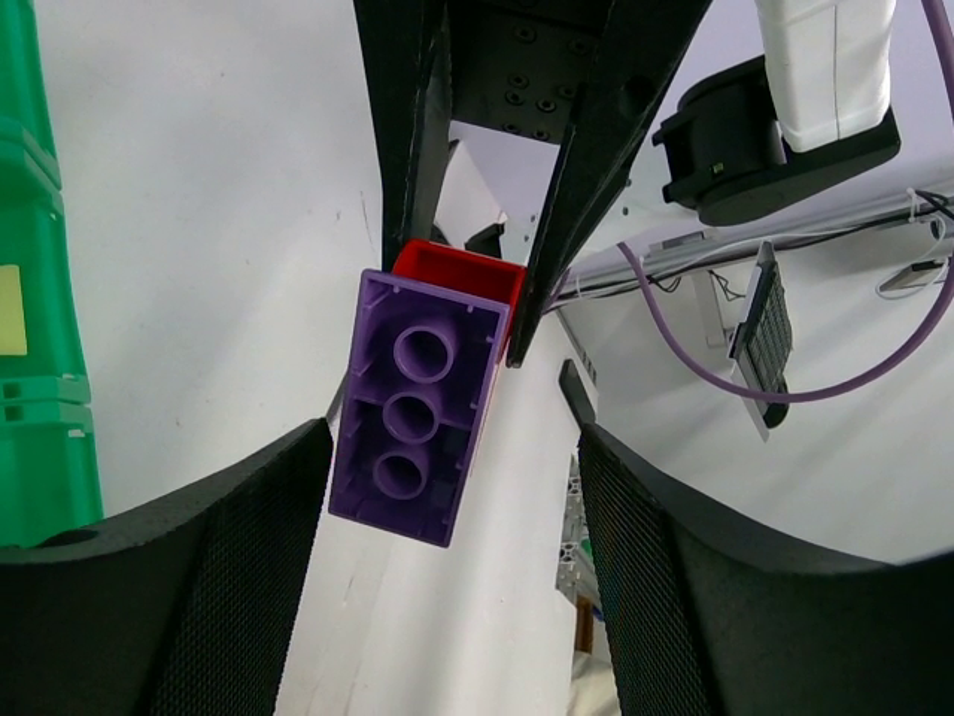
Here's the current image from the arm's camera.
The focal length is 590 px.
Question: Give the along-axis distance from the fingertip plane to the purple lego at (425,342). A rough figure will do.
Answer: About 5 mm, forward only.

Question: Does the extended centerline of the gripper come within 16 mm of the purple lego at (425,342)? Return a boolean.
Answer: false

